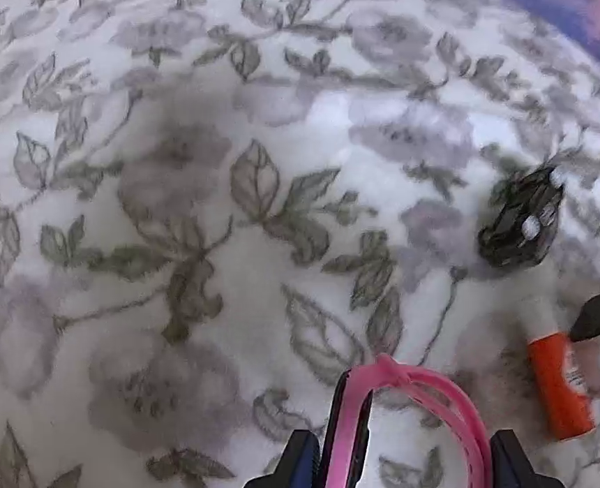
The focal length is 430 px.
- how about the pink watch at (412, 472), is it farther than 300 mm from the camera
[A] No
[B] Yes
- A
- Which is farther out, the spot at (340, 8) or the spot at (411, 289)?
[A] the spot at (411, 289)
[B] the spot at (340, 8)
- B
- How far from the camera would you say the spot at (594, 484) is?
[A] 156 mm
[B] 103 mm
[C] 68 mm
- A
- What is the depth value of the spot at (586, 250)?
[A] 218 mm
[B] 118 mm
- A
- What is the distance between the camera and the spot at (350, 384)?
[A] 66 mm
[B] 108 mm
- B
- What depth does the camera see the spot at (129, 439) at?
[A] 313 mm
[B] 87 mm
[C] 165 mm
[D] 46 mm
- C
